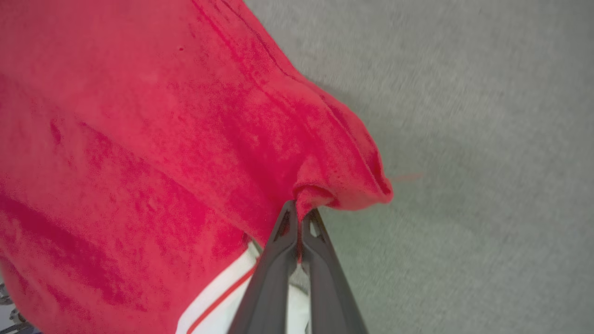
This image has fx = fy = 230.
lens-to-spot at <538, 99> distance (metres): 0.137
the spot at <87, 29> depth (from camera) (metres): 0.142
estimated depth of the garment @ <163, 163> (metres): 0.141
